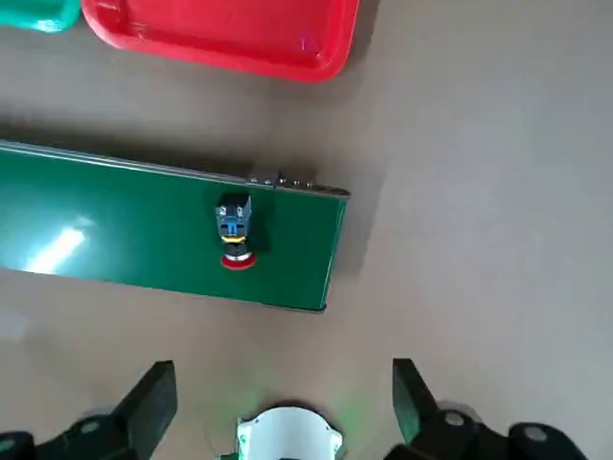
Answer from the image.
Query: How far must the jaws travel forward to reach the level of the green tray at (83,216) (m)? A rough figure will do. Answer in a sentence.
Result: Looking down the gripper's axis, the fingertips are behind the green tray at (83,216) by 0.26 meters.
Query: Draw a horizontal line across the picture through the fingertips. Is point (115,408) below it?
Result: Yes.
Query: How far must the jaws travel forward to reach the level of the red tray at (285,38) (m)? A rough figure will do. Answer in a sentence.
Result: Looking down the gripper's axis, the fingertips are behind the red tray at (285,38) by 0.26 meters.
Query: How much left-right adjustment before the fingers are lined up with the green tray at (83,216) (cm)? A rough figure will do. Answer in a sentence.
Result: The side offset from the fingertips to the green tray at (83,216) works out to 24 centimeters to the left.
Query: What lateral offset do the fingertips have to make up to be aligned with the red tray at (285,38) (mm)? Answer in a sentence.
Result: Centering the tool tip on the red tray at (285,38) calls for a sideways translation of 16 millimeters to the left.
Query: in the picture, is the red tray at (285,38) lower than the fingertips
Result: No.
